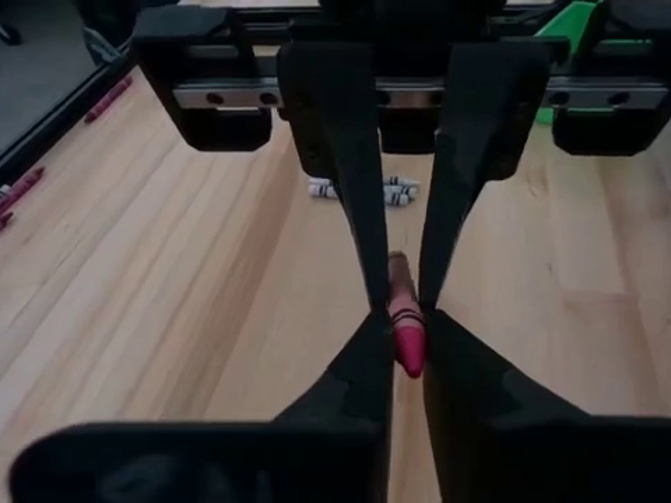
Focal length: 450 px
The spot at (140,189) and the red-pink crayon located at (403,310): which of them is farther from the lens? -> the spot at (140,189)
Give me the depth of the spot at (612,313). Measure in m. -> about 0.270 metres
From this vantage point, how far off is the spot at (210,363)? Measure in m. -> about 0.286 metres
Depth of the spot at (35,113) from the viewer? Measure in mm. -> about 2370 millimetres
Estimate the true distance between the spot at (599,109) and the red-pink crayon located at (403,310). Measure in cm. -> about 12.4 centimetres
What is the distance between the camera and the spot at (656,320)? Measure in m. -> about 0.262 metres
